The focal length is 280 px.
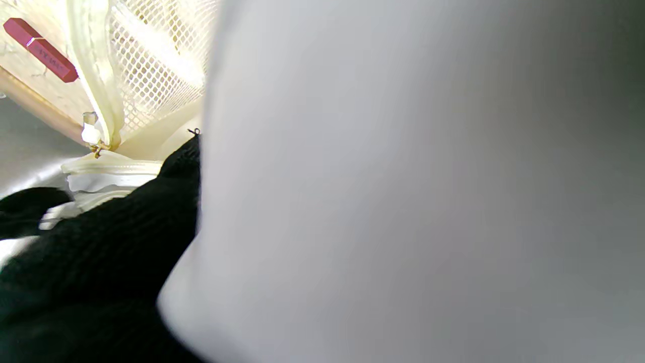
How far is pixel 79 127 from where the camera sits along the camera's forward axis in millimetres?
515

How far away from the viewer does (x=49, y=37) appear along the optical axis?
0.355 m

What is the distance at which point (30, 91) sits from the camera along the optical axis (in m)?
0.510

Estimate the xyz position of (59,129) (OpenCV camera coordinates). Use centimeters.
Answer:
(-47.1, -11.3, 50.0)

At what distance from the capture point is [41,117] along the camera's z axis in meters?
0.497

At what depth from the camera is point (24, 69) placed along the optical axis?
482 millimetres

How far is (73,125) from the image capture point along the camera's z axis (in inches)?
20.18

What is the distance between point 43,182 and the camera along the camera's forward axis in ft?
1.434

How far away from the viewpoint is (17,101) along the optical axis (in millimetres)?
494

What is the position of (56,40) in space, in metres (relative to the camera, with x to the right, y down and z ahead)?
(-0.339, -0.197, 0.354)

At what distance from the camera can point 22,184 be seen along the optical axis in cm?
42.5
